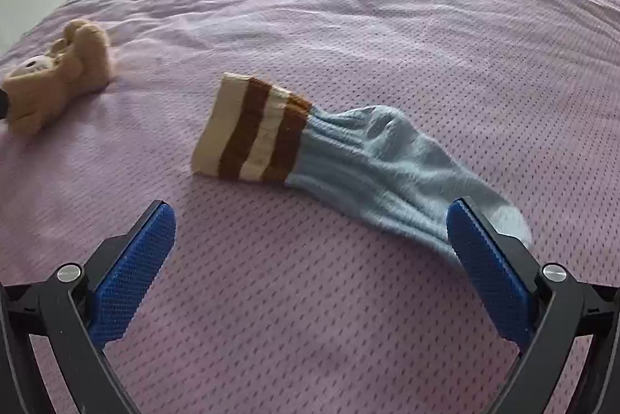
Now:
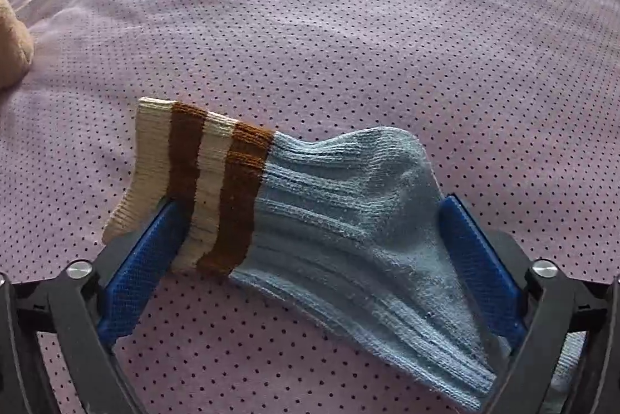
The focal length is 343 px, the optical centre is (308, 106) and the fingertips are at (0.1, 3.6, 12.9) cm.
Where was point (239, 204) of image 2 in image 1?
[291, 135]
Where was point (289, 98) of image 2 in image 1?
[318, 90]
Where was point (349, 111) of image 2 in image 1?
[356, 95]
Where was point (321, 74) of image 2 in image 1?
[337, 77]
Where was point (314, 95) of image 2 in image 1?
[333, 88]
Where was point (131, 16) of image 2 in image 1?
[199, 45]
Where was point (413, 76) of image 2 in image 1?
[397, 76]
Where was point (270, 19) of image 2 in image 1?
[303, 46]
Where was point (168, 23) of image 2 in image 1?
[230, 49]
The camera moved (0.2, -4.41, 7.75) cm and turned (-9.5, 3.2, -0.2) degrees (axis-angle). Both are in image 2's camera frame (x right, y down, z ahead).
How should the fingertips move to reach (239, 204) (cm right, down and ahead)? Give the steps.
Same point in image 1: (291, 135)
Lens distortion: small
Without the rotation = (291, 135) rotated by (9.5, -3.2, 0.2) degrees = (272, 78)
Shift in y = 78 - 204 = -126 px
Pixels from centre = 78 - 106 = -28 px
Depth = (focal length * move down - pixels from centre * move ahead) / shift = (343 * (-4.41) - (-28) * 7.75) / (-126) = (-1512.63 - (-217)) / (-126) = -1295.63 / (-126) = 10.3 cm
Right of the camera = (x - centre x) * depth / focal length = (239 - 308) * 10.3 / 343 = -2.1 cm
Down from the camera = (y - centre y) * depth / focal length = (204 - 106) * 10.3 / 343 = 2.9 cm
From the fingertips = (right, down, depth) - fingertips = (-2.1, 2.9, 10.3) - (0.1, 3.6, 12.9) = (-2.2, -0.7, -2.6) cm
Would the fingertips close on that exact spot? maybe
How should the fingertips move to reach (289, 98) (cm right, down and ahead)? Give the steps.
Same point in image 1: (318, 90)
Lens distortion: small
Without the rotation = (318, 90) rotated by (9.5, -3.2, 0.2) degrees = (299, 32)
Shift in y = 32 - 98 = -66 px
Pixels from centre = 32 - 106 = -74 px
Depth = (focal length * move down - pixels from centre * move ahead) / shift = (343 * (-4.41) - (-74) * 7.75) / (-66) = (-1512.63 - (-573.5)) / (-66) = -939.13 / (-66) = 14.2 cm
Right of the camera = (x - centre x) * depth / focal length = (289 - 308) * 14.2 / 343 = -0.8 cm
Down from the camera = (y - centre y) * depth / focal length = (98 - 106) * 14.2 / 343 = -0.3 cm
From the fingertips = (right, down, depth) - fingertips = (-0.8, -0.3, 14.2) - (0.1, 3.6, 12.9) = (-0.9, -3.9, 1.3) cm
Would the fingertips close on that exact spot? no
